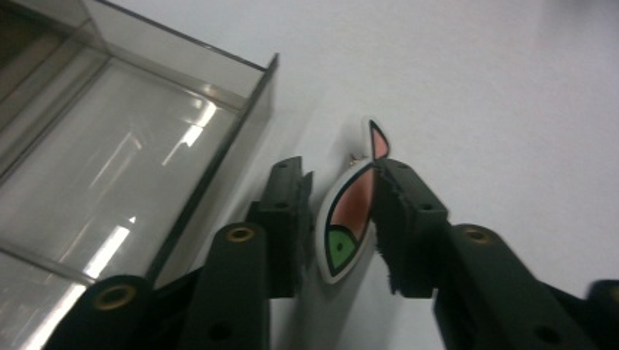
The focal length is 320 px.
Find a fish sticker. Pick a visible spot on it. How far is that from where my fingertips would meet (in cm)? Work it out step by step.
Where the fingertips would meet: pixel (336, 196), depth ≈ 11.4 cm
Fish sticker: pixel (345, 212), depth ≈ 8.8 cm
Forward = object depth - fingertip depth = 8.8 - 11.4 = -2.6 cm
Right of the fingertips ≈ 0.0 cm
Down from the fingertips ≈ 0.3 cm
Straight-line distance = √(forward² + right² + down²) = √((-2.6)² + 0.0² + 0.3²) = 2.6 cm
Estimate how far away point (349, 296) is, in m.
0.101
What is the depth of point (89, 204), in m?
0.101
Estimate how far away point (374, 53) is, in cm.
14.6
